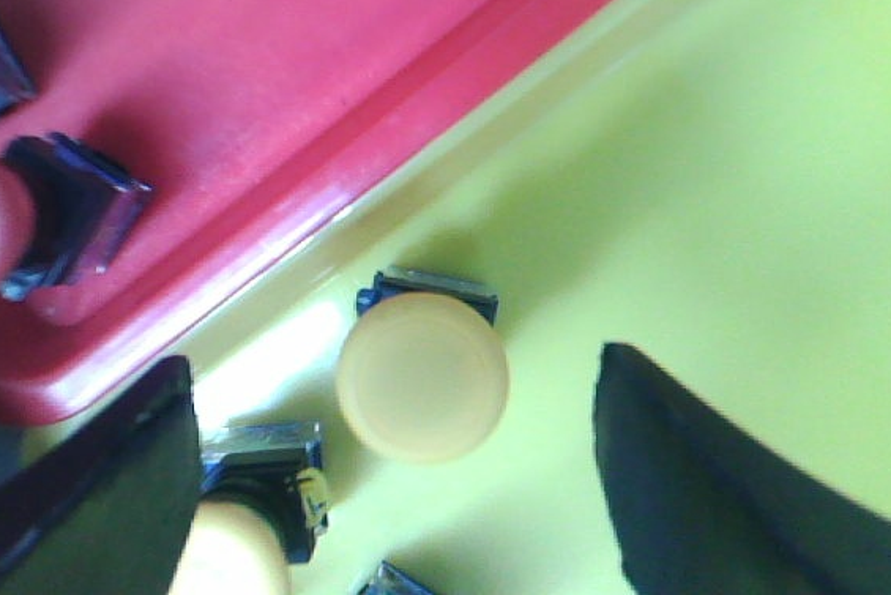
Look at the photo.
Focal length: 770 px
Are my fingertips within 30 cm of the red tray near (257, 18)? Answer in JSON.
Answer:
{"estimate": true}
